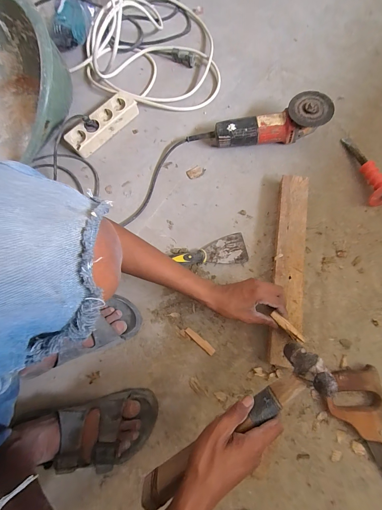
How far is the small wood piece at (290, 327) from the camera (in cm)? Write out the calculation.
Edges: (271, 312), (304, 343)
Actual size ≈ 8.0 cm
Apparent size = √((304 − 271)² + (343 − 312)²) = 45 px
Focal length ≈ 250 px
Depth = focal length × actual size / apparent size = 250 × 8.0 / 45 = 44.4 cm
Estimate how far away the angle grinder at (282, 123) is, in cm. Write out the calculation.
Edges: (218, 146), (334, 104)
Actual size ≈ 29.9 cm
Apparent size = √((334 − 218)² + (146 − 104)²) = 123 px
Depth = focal length × actual size / apparent size = 250 × 29.9 / 123 = 60.8 cm
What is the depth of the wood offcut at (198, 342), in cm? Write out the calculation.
Edges: (185, 328), (214, 354)
Actual size ≈ 7.8 cm
Apparent size = √((214 − 185)² + (354 − 328)²) = 39 px
Depth = focal length × actual size / apparent size = 250 × 7.8 / 39 = 50.0 cm
